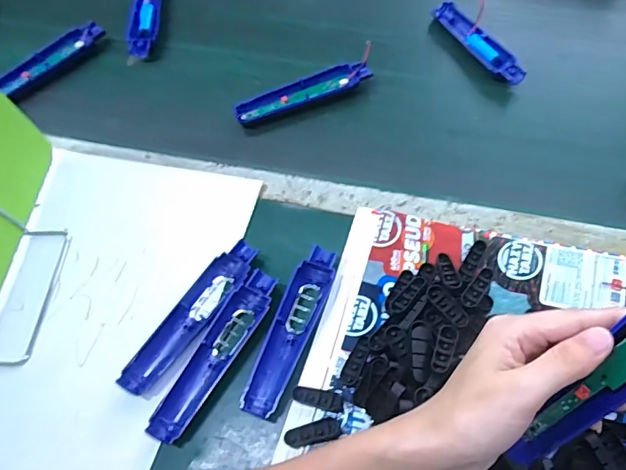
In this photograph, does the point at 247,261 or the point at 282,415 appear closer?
the point at 282,415

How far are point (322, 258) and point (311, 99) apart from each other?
0.749 ft

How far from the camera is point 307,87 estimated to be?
62.7 centimetres

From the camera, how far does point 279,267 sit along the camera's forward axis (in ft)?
1.751

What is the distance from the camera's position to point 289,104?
62.7 cm

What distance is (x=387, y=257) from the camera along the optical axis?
481mm

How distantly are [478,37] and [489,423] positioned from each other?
539mm

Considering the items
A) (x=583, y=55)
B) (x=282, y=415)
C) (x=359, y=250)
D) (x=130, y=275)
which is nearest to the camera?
(x=282, y=415)

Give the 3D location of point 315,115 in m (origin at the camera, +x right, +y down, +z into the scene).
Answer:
(0.010, -0.148, 0.634)

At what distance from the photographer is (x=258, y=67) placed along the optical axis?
0.701 m

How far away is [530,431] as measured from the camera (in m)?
0.283

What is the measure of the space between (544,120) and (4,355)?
64.5 centimetres

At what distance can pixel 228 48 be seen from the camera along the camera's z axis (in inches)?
28.43

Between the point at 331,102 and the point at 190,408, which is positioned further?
the point at 331,102

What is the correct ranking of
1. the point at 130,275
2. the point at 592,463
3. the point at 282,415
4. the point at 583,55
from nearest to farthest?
the point at 592,463
the point at 282,415
the point at 130,275
the point at 583,55

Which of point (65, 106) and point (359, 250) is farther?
point (65, 106)

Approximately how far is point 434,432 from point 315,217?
1.060 feet

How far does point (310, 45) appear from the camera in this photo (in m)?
0.697

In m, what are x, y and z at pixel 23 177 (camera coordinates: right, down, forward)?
(-0.311, -0.059, 0.614)

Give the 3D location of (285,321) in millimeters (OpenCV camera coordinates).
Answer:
(-23, 85, 473)

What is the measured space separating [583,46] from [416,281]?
1.418ft

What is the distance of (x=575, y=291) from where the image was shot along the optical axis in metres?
0.423

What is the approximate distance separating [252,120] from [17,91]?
0.316 metres
